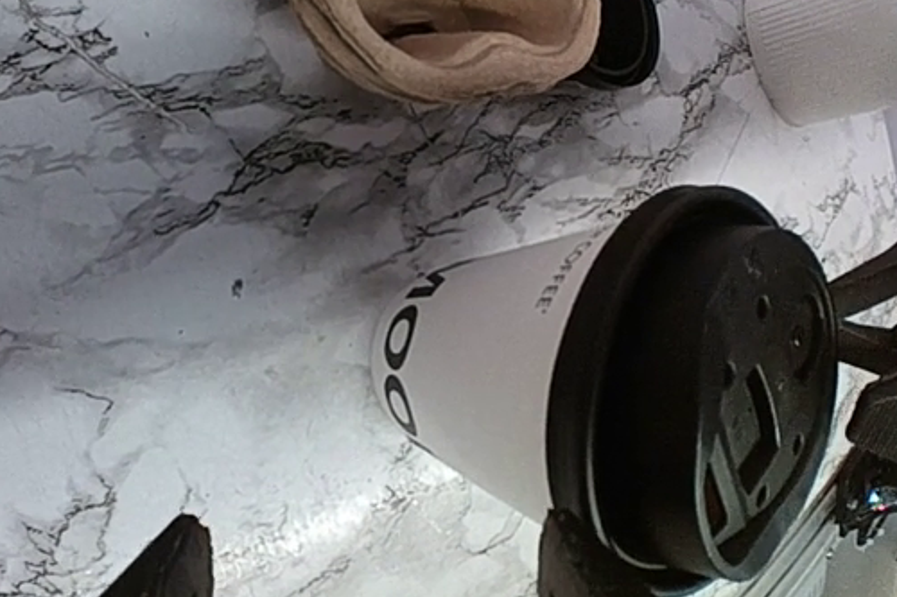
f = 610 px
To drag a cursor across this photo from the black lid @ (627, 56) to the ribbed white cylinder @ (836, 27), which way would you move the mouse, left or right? Right
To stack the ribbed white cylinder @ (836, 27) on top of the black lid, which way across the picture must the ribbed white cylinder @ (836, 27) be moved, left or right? Left
